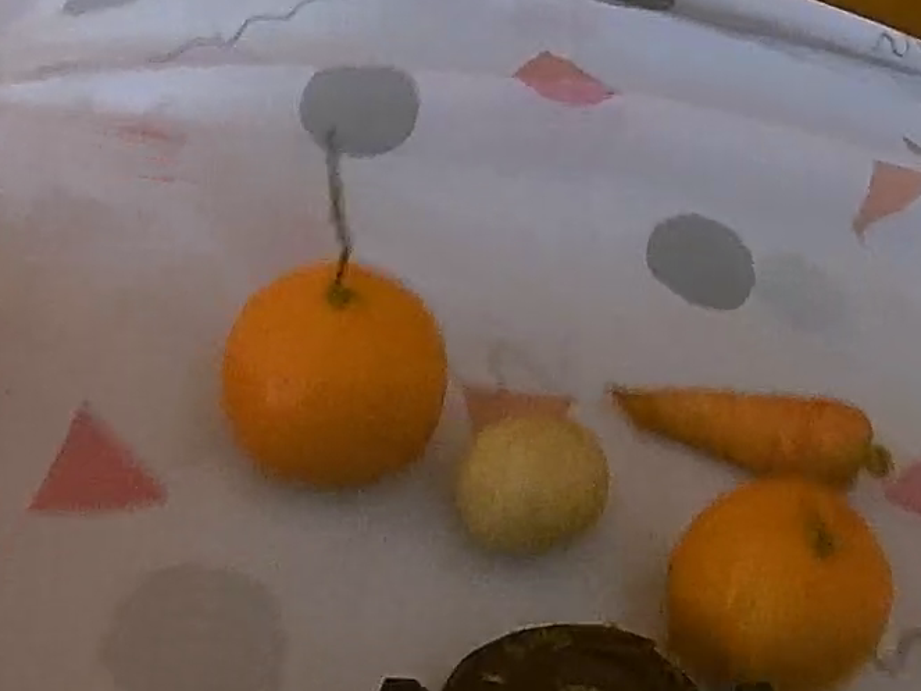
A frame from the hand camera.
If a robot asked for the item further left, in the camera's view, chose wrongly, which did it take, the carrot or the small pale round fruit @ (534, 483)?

the carrot

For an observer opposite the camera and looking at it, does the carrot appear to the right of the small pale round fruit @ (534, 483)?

no

